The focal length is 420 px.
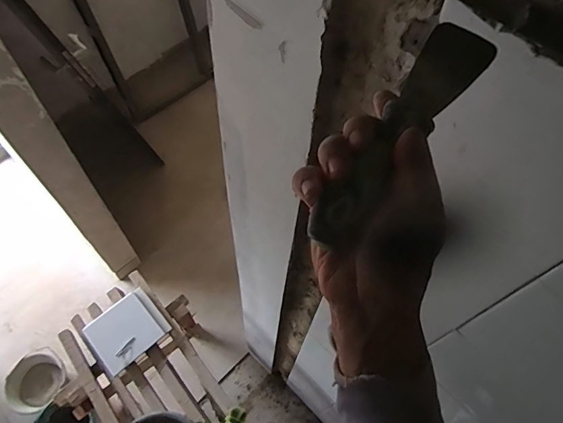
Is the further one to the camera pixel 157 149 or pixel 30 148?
pixel 157 149

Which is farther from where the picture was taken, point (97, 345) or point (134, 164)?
point (134, 164)

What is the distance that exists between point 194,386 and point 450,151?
195.1cm

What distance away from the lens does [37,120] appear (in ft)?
4.375

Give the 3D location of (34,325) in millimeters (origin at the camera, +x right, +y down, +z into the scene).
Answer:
(-1252, 579, 2124)

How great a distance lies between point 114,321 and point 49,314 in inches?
41.46

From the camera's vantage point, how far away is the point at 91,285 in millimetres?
2315

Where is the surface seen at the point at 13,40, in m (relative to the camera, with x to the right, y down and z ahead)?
(-1.048, -0.666, 1.634)

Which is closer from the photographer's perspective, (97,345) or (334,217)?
(334,217)

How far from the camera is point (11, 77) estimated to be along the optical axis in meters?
1.169

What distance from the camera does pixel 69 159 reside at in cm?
155.5

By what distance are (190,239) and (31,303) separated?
2.900 feet

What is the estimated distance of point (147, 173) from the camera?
270.6 cm

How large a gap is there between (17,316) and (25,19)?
1418mm

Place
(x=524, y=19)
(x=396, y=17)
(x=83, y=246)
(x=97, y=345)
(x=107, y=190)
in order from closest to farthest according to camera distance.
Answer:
(x=524, y=19) < (x=396, y=17) < (x=97, y=345) < (x=83, y=246) < (x=107, y=190)

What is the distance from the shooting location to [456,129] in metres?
0.380

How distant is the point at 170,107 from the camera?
9.107ft

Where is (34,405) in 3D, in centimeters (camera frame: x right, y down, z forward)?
(-110.2, 86.5, 186.4)

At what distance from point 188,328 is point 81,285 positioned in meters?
0.741

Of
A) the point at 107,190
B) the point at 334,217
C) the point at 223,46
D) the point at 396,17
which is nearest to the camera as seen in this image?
the point at 334,217

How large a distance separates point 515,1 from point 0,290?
2.551 m

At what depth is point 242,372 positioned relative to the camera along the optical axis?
2148 millimetres

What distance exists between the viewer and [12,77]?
1.171 m
